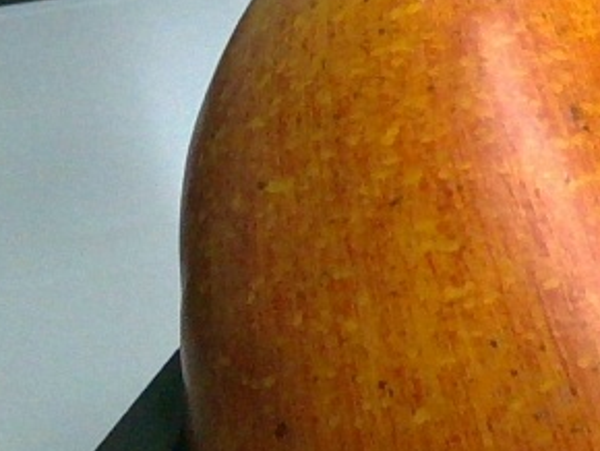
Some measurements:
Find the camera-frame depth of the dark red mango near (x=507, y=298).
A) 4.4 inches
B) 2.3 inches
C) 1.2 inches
B
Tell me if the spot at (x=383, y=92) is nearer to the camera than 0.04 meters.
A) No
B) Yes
A
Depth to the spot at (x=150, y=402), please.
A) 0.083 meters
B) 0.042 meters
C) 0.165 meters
A
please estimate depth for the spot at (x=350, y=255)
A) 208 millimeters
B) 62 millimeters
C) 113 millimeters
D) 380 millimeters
B
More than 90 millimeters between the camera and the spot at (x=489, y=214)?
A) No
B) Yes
A
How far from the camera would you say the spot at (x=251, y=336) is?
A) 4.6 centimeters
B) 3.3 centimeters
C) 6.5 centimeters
C
